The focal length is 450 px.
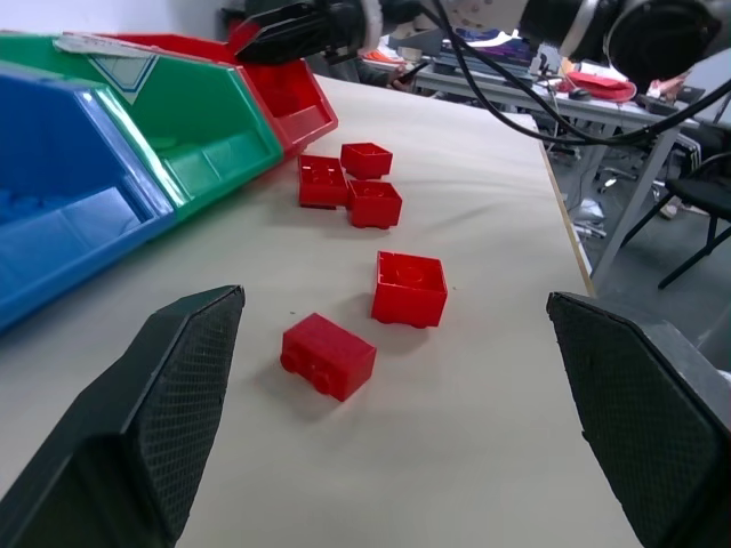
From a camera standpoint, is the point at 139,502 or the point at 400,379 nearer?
the point at 139,502

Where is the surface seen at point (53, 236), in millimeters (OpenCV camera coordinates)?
(-115, -14, 163)

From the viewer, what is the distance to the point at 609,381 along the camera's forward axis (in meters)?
0.08

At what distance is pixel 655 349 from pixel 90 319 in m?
0.20

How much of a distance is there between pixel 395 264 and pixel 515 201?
0.670 ft

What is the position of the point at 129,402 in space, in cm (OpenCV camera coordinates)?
(-3.1, 1.7, 5.9)

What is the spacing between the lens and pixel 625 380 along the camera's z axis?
7.3 centimetres

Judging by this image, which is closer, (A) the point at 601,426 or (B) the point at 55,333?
(A) the point at 601,426

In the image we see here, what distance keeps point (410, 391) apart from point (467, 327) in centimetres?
5.7

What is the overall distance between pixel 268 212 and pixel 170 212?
0.09 meters

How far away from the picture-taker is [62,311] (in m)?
0.18

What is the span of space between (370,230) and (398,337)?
11.0 centimetres

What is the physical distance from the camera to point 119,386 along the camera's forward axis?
61 mm

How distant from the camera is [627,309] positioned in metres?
0.08

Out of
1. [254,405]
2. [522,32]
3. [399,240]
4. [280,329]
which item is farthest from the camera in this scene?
[522,32]

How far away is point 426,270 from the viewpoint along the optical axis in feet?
0.73

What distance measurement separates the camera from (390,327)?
0.21 m

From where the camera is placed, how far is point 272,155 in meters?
0.31

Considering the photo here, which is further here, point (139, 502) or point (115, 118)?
point (115, 118)

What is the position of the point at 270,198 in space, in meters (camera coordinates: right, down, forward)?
(-0.067, -0.055, 0.318)

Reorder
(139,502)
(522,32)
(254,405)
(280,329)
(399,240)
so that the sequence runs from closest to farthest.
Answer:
(139,502)
(254,405)
(280,329)
(399,240)
(522,32)

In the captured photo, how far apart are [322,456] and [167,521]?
3.45 inches

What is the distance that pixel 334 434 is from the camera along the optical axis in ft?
0.51
